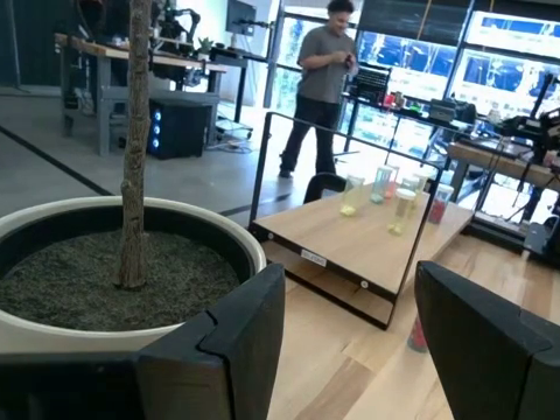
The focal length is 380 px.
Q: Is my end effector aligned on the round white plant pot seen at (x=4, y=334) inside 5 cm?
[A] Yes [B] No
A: B
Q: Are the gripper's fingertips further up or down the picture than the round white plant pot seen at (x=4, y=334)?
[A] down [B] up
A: B
